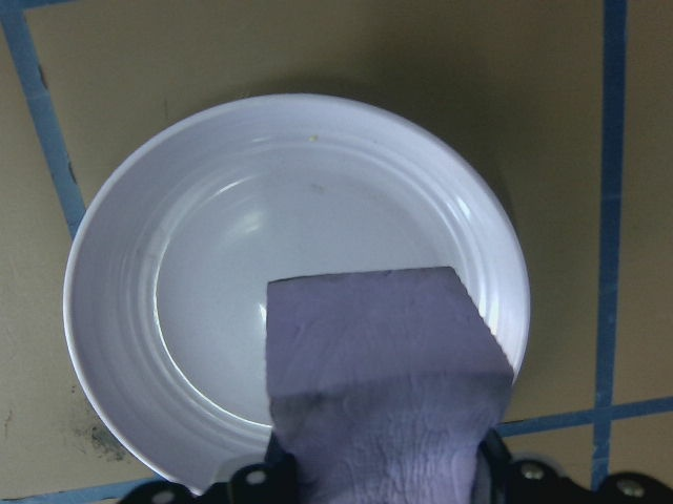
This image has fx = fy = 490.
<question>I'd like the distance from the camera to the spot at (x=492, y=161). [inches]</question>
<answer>8.6 in.</answer>
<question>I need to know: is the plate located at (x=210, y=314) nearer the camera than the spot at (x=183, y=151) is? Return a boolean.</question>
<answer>False</answer>
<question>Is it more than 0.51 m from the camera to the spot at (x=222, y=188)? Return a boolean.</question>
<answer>False</answer>
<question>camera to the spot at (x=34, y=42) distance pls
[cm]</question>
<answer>19.4 cm.</answer>
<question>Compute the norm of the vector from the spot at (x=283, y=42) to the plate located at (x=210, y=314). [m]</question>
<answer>0.126 m.</answer>
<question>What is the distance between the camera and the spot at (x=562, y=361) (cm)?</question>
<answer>25.2 cm.</answer>
